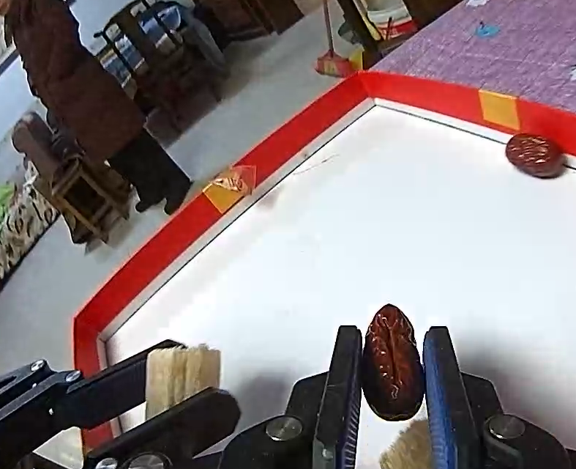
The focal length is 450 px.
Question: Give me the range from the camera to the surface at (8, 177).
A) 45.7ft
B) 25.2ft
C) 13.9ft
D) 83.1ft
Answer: C

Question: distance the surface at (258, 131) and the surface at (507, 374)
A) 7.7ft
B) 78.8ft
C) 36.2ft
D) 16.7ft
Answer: A

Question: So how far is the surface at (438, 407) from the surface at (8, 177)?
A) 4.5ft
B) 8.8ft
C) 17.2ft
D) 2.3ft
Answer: C

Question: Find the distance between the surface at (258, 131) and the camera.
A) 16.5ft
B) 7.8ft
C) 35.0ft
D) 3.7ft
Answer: B

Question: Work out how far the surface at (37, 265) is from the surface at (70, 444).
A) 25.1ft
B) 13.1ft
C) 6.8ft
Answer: B

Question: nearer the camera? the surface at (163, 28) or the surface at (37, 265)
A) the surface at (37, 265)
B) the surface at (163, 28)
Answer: B

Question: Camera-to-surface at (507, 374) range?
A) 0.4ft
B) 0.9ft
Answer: A

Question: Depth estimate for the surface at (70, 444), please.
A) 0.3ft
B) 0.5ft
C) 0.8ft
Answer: B

